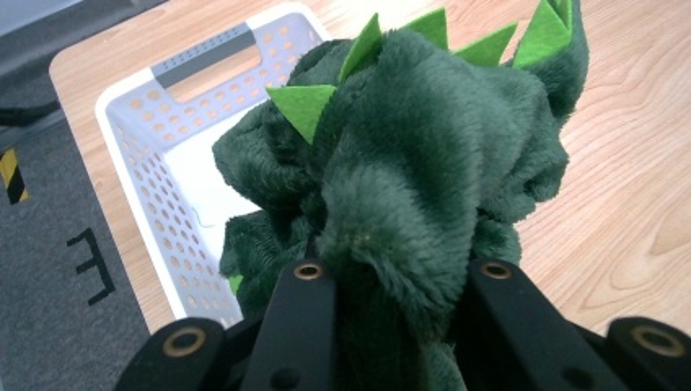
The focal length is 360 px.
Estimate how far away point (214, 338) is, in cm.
6.0
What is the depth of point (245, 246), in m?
0.14
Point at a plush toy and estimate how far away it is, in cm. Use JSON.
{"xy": [396, 155], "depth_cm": 7.7}
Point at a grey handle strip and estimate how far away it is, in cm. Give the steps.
Position in the image: (233, 39)
Edges: (156, 79), (251, 31)
Apparent size = √((251 - 156)² + (79 - 31)²) = 106 px
Physical size ≈ 7.8 cm
Distance = focal length × physical size / apparent size = 360 × 7.8 / 106 = 26.5 cm
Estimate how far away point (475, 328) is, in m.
0.07
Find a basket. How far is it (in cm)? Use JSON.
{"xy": [162, 131], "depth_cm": 29.5}
